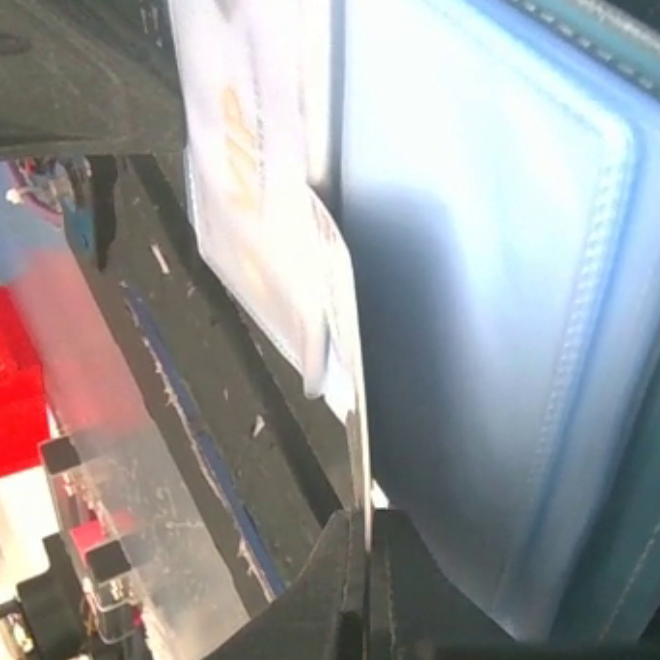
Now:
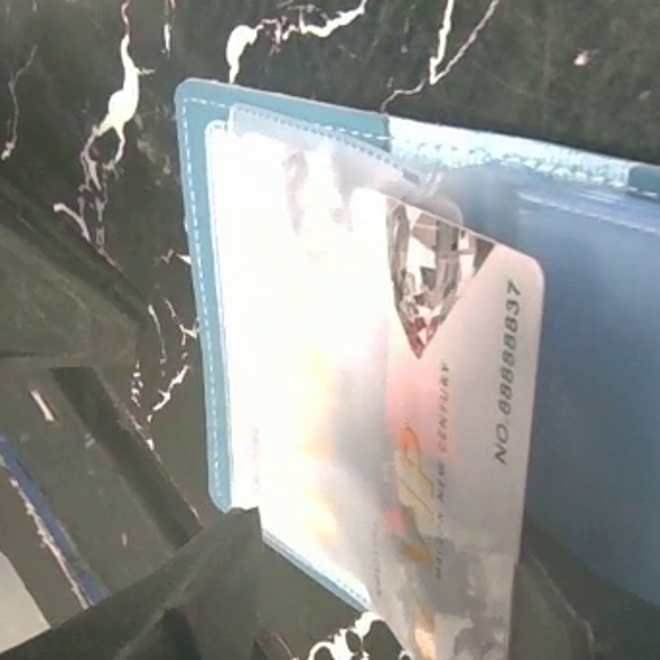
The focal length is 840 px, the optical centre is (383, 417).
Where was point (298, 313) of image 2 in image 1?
[278, 69]
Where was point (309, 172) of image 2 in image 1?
out of view
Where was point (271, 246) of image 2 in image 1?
out of view
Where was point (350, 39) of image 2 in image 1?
out of view
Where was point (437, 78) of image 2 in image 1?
out of view
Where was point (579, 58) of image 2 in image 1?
out of view
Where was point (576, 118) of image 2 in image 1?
out of view
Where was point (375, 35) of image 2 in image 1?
out of view
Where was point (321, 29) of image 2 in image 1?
out of view
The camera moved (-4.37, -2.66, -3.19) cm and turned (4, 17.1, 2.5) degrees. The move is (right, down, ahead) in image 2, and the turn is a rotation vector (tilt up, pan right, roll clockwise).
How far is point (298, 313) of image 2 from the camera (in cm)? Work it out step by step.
In image 1: (278, 69)
Lens distortion: small
Without the rotation = (278, 69) rotated by (-4, -17.1, -2.5) degrees = (-4, 120)
Shift in x = -4 − 298 = -302 px
Pixels from centre = -4 − 383 = -387 px
Depth = (focal length × move right − pixels from centre × move ahead) ÷ shift = (840 × (-4.37) − (-387) × (-3.19)) ÷ (-302) = (-3670.8 − 1234.53) ÷ (-302) = -4905.33 ÷ (-302) = 16.2 cm
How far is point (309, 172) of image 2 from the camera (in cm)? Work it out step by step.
In image 1: out of view, so can't triangulate
Depth ≈ 14.8 cm
